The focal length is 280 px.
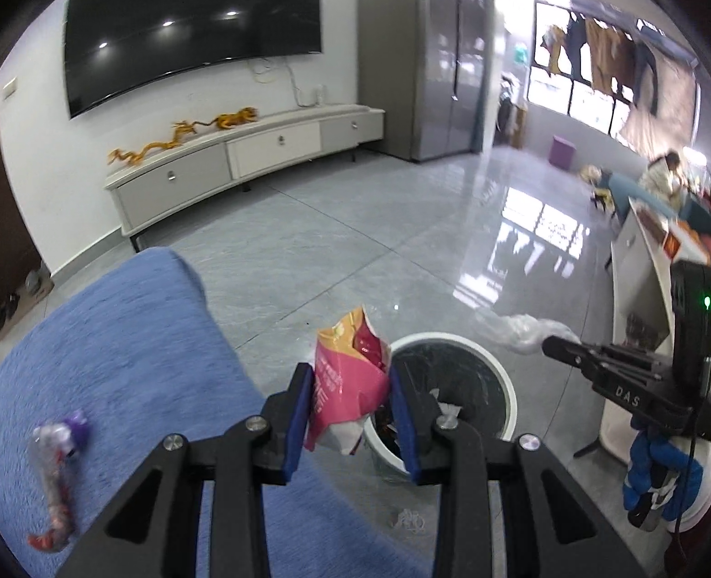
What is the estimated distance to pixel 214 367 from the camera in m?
0.183

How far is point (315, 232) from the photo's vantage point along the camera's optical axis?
45.84 inches

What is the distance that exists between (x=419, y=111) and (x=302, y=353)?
67.89 inches

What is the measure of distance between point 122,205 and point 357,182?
128.0 centimetres

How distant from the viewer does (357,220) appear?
1242 mm

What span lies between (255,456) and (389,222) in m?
1.239

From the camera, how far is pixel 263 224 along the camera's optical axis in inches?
48.36

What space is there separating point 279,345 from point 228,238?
0.661 metres

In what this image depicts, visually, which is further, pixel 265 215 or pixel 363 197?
pixel 363 197

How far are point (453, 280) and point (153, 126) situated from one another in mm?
1644

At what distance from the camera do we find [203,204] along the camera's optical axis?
1.405 meters

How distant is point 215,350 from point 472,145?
108.97 inches

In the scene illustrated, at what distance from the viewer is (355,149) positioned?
1914 mm

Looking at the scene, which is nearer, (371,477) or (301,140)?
(371,477)

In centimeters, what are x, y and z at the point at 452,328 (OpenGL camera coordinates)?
(29.0, -11.6, -79.9)

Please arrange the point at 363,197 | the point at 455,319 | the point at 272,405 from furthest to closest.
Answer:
1. the point at 363,197
2. the point at 455,319
3. the point at 272,405

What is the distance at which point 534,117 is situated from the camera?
8.446 ft

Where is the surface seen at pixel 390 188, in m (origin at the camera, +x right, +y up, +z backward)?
(0.200, 0.567, -1.512)

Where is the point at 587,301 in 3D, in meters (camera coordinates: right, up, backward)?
(0.996, -0.043, -0.899)

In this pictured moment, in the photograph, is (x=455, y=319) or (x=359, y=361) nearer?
(x=359, y=361)

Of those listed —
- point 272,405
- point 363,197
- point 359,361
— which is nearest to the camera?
point 272,405

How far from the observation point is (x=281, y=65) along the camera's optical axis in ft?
4.309

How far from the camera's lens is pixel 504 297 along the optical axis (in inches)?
35.38
